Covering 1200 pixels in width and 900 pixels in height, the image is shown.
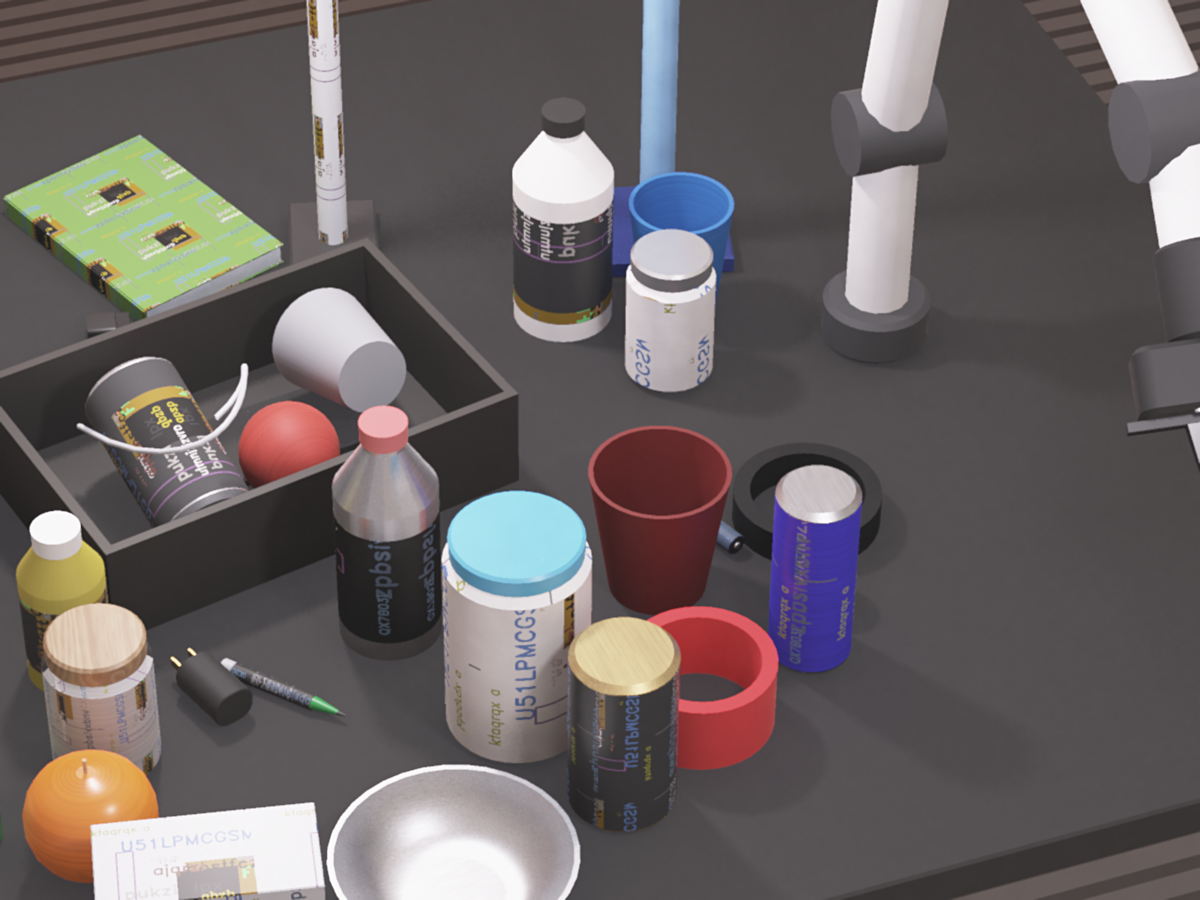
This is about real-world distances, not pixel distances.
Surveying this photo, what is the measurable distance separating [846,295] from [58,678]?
664mm

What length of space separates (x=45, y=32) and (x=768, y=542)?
2280 millimetres

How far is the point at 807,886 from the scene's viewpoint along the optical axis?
215.6 cm

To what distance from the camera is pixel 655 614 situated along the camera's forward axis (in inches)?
91.90

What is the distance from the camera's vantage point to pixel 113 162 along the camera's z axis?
2.680 meters

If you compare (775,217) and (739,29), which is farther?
(739,29)

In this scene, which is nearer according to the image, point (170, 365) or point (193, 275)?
point (170, 365)

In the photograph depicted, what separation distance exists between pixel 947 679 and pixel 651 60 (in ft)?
1.680

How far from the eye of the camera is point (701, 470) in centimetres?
233.4

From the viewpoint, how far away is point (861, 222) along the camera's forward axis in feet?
8.132

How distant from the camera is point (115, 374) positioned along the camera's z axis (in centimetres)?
236.7

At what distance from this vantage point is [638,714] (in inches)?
83.49

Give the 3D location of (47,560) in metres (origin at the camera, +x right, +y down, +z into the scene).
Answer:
(-0.336, 0.067, 2.218)

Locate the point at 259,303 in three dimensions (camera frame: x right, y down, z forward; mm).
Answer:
(-232, -100, 2485)

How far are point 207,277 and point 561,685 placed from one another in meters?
0.528

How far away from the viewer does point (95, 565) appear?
223.6 centimetres

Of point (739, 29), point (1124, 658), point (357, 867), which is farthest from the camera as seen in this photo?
point (739, 29)
